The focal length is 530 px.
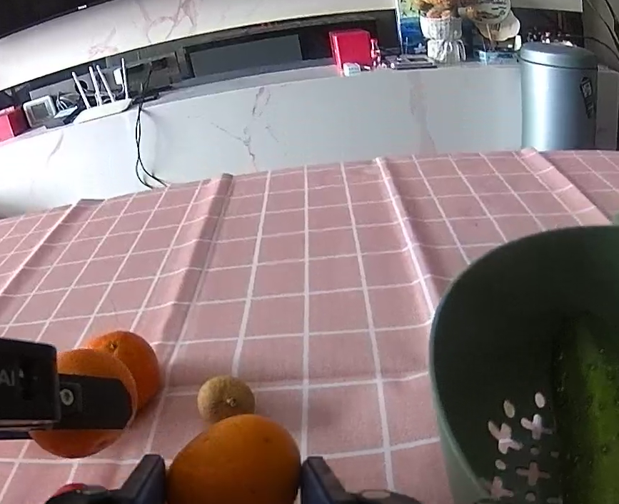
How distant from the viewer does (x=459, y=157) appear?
555mm

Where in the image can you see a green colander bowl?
(470, 317)

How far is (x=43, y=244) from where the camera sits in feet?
1.64

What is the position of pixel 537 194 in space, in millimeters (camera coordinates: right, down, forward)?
(209, -58, 461)

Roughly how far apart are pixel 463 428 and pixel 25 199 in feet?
6.23

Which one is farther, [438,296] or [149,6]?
[149,6]

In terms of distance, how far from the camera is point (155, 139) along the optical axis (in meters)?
1.68

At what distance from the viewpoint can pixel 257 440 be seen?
11.8cm

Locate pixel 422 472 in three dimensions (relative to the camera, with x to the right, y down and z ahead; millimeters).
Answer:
(51, 93, 215)

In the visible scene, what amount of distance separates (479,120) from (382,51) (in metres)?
0.42

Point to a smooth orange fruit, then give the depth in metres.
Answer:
(233, 478), 0.111 metres

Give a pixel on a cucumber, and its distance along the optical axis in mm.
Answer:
[600,460], 156 mm

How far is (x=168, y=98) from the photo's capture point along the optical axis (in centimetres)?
169.3

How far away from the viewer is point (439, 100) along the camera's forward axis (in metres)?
1.66

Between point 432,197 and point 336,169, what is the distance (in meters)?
0.12

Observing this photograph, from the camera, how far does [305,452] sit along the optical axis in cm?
23.4

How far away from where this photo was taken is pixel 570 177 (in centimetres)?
49.4

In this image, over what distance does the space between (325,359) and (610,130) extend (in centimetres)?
183.6

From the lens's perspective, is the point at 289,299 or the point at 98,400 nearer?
the point at 98,400

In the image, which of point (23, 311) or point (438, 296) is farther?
point (23, 311)

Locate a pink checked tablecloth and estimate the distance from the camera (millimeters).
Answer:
(314, 259), 395 millimeters
